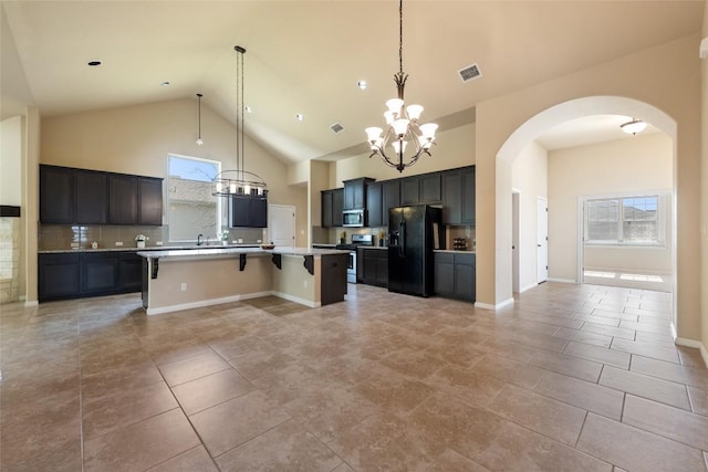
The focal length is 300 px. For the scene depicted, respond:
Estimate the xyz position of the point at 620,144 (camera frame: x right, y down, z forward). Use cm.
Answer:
(610, -210, 689)

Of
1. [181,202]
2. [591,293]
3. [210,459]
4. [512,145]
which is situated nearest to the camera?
[210,459]

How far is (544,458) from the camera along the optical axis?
1678 mm

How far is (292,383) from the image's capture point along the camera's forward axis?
2.54m

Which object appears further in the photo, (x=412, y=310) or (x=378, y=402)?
(x=412, y=310)

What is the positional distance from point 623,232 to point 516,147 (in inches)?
207

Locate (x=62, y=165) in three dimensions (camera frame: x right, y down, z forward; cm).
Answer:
(-570, -138, 588)

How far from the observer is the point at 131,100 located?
20.2 feet

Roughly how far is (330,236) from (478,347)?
6146 mm

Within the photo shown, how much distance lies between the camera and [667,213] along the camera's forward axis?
267 inches

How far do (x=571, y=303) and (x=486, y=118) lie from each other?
3.52 m

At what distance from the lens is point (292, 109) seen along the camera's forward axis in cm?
668

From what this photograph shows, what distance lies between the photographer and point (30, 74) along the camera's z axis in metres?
4.20

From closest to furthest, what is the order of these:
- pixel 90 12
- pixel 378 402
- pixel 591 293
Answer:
pixel 378 402 < pixel 90 12 < pixel 591 293

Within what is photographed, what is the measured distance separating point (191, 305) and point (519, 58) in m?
6.02

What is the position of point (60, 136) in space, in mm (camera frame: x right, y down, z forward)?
(-5717, -1938, 5852)

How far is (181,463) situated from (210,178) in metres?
7.45

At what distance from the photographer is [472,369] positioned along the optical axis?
9.07 ft

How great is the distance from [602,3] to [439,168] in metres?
3.46

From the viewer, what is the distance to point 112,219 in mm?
6141

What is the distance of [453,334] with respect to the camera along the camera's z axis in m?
3.73
